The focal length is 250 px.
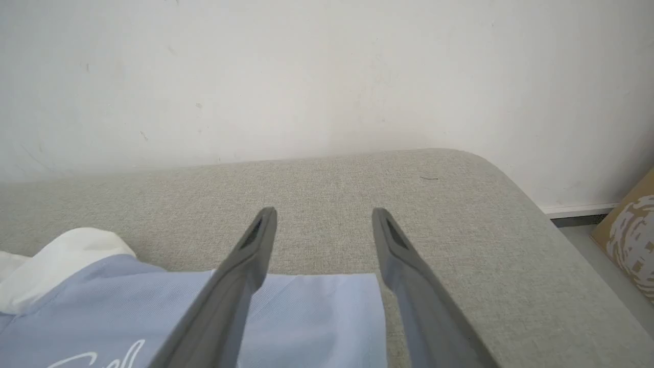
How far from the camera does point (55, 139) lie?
0.454 m

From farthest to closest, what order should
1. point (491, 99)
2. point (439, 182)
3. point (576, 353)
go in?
point (491, 99) → point (439, 182) → point (576, 353)

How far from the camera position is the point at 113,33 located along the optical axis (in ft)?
1.134

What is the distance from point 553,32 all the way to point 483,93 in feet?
0.411

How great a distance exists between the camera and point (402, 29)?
36.1 cm

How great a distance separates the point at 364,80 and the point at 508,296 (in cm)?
34.2

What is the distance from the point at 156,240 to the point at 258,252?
20.9 centimetres

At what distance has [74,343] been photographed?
14.9cm

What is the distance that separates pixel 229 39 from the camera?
1.181ft

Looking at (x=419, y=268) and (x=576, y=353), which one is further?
(x=576, y=353)

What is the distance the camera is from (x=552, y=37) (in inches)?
14.58

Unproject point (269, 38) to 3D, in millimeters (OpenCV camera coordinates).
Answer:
(-81, -210, 361)

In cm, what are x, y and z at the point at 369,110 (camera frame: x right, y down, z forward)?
(7.6, -12.8, 43.9)

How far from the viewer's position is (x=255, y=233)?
9.3cm

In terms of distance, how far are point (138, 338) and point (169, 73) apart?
378 millimetres

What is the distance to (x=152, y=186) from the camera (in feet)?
1.048

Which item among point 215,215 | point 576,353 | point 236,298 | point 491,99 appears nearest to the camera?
point 236,298

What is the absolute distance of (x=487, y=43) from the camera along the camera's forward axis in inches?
14.79

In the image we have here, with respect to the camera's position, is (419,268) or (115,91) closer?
(419,268)

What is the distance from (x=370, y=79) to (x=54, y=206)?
0.463m

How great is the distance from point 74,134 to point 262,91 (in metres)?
0.368

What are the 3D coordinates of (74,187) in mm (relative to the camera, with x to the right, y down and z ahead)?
(-343, 6, 333)
